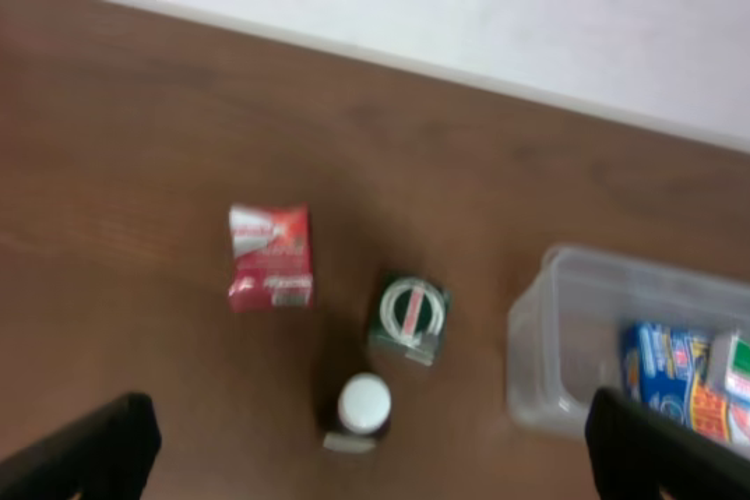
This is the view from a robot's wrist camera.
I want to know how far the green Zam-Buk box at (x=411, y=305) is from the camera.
Around 0.393 meters
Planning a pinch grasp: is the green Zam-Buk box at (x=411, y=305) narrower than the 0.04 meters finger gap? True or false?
False
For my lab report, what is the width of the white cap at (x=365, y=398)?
Around 0.031 meters
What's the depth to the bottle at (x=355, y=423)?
Around 0.262 meters
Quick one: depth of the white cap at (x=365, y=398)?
Around 0.269 meters
